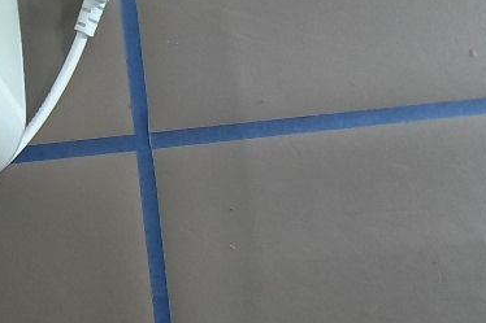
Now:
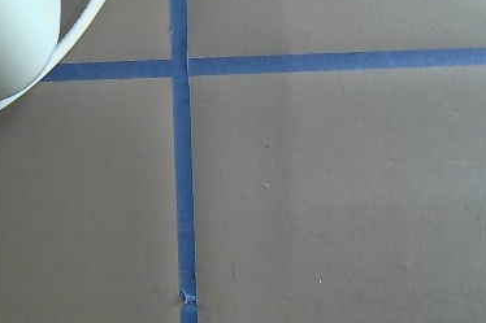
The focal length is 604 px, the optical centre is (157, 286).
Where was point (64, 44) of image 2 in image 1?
[30, 130]
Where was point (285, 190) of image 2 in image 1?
[250, 249]
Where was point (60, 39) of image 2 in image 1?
[27, 122]
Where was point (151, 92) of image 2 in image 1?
[117, 167]
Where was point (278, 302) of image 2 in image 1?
out of view
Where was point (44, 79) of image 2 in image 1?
[14, 162]
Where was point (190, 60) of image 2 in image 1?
[152, 134]
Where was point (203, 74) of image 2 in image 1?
[165, 146]
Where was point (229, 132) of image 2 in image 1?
[194, 199]
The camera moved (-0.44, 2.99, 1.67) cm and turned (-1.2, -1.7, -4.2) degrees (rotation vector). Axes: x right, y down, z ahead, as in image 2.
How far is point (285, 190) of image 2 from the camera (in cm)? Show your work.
Match in image 1: (250, 249)
Lens distortion: small
Corrected for the turn = (250, 249) rotated by (1.2, 1.7, 4.2) degrees = (272, 244)
Parallax in y = 244 - 190 = 54 px
Pixels from centre = 244 - 286 = -42 px
Depth = (focal length * move down - pixels from centre * move ahead) / parallax = (604 * 2.99 - (-42) * 1.67) / 54 = (1805.96 - (-70.14)) / 54 = 1876.1 / 54 = 34.7 cm
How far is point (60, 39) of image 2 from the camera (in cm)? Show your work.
Match in image 1: (27, 122)
Lens distortion: small
Corrected for the turn = (27, 122) rotated by (1.2, 1.7, 4.2) degrees = (58, 101)
Parallax in y = 101 - 39 = 62 px
Pixels from centre = 101 - 286 = -185 px
Depth = (focal length * move down - pixels from centre * move ahead) / parallax = (604 * 2.99 - (-185) * 1.67) / 62 = (1805.96 - (-308.95)) / 62 = 2114.91 / 62 = 34.1 cm
